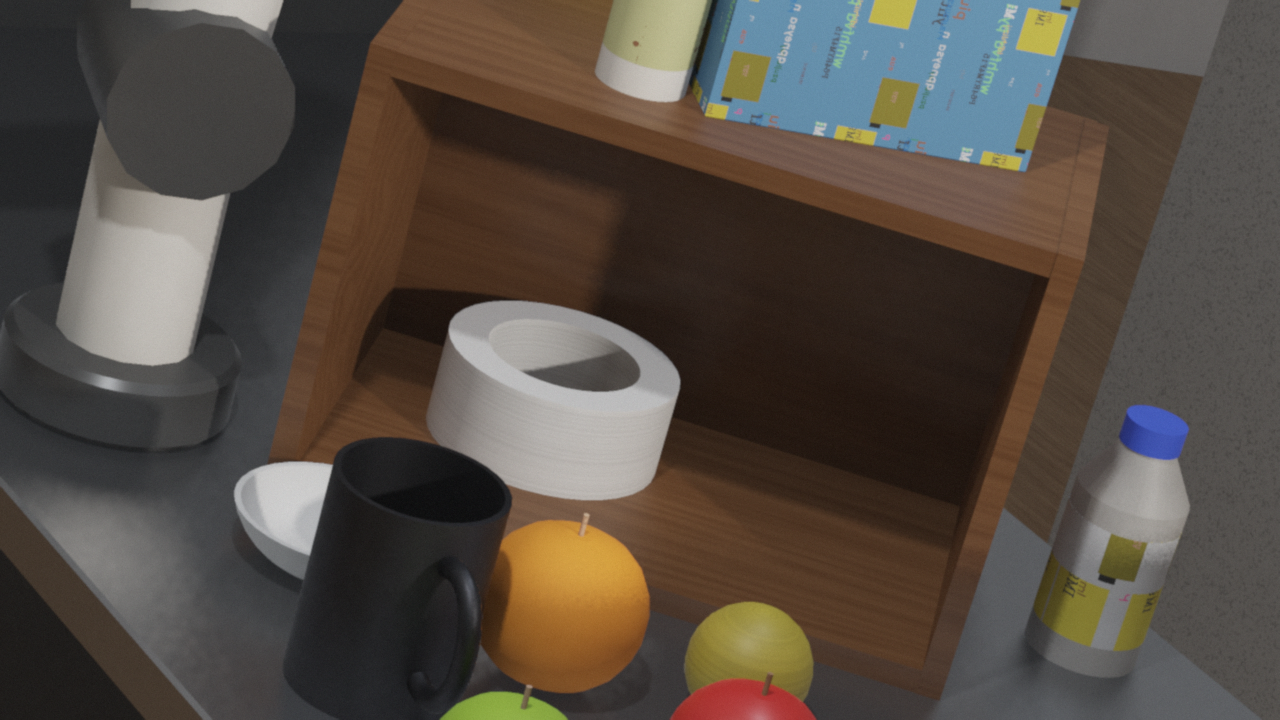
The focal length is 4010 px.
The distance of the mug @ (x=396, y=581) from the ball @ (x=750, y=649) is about 0.17 m.
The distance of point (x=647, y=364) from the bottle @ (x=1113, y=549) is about 0.25 m.
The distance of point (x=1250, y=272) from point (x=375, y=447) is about 2.38 m.
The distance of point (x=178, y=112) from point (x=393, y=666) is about 0.29 m.
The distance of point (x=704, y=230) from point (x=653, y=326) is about 0.06 m.
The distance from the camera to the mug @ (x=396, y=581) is 1.66 m.
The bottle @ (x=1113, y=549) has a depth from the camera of 1.89 m.
